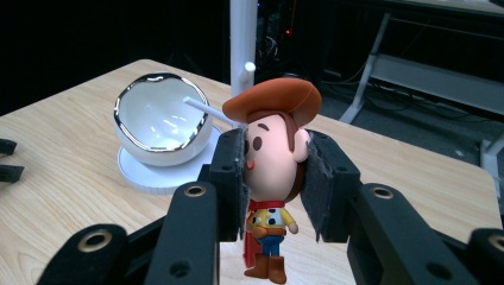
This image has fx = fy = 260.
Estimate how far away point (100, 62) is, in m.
1.17
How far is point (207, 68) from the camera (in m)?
1.75
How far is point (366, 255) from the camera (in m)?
0.07
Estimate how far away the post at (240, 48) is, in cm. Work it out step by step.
Physical span ~ 1.9 cm
Endpoints: (231, 48), (254, 48)
Span in pixels = 254 - 231 = 23 px
Distance from the camera = focal length * physical span / span in pixels = 260 * 1.9 / 23 = 21.5 cm
